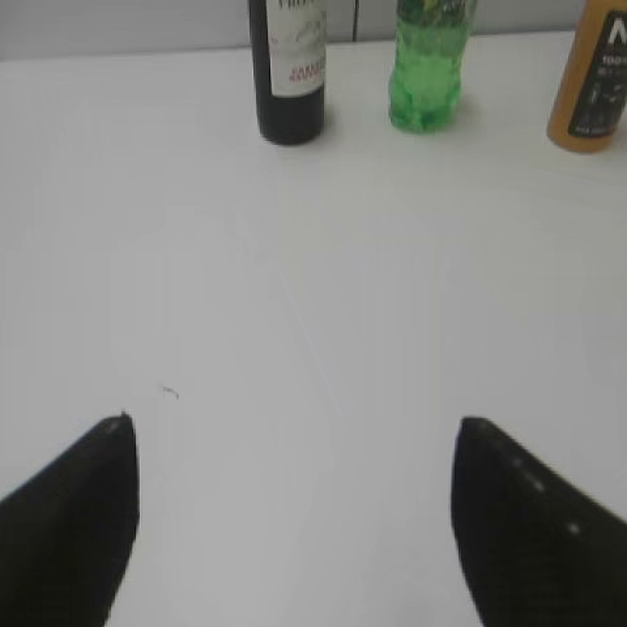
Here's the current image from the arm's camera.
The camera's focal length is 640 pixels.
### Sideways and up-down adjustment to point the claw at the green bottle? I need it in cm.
right 10.6, up 9.1

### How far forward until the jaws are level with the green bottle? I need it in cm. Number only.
41.3

